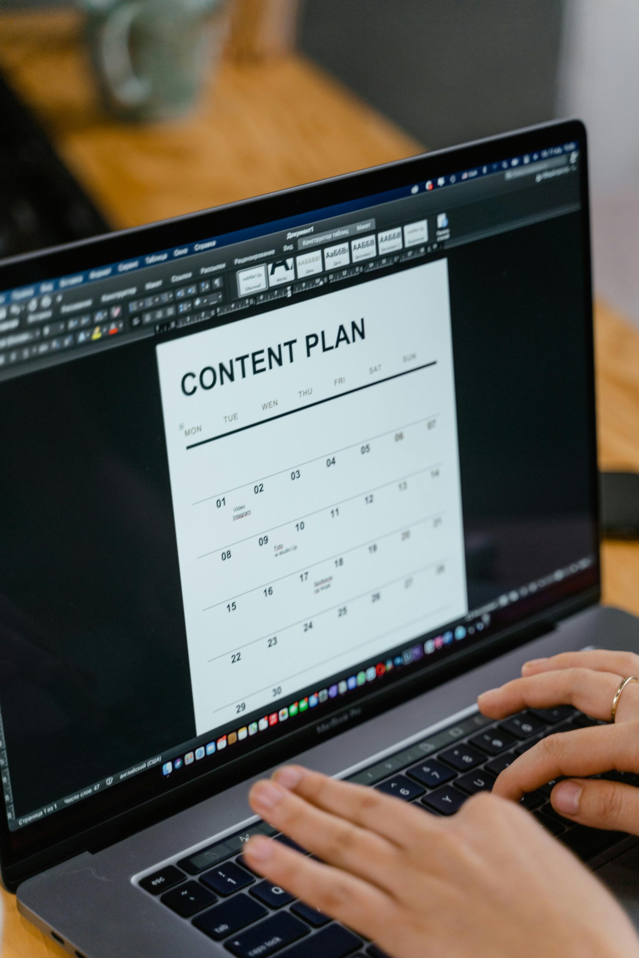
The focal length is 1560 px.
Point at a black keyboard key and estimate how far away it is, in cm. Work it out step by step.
Position in the image: (230, 917)
Edges: (197, 927), (262, 905)
Span in the image = √((262 − 197)² + (927 − 905)²) = 69 px
Actual span ≈ 2.4 cm
Depth = focal length × actual span / span in the image = 1560 × 2.4 / 69 = 54.3 cm
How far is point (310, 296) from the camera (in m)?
0.574
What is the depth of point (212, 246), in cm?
54.8
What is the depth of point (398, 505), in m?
0.621
